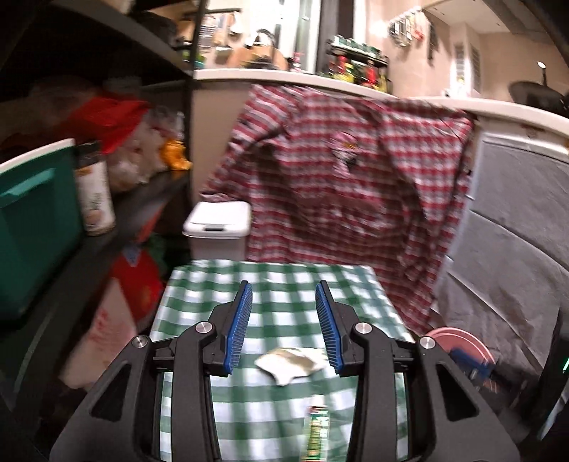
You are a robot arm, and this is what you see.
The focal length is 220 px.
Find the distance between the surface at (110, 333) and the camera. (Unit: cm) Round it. 28
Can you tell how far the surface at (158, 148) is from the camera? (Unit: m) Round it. 0.61
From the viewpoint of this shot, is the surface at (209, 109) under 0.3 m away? no
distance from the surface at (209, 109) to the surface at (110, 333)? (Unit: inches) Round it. 28
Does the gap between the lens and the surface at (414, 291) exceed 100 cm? no
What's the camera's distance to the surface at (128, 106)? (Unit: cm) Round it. 32
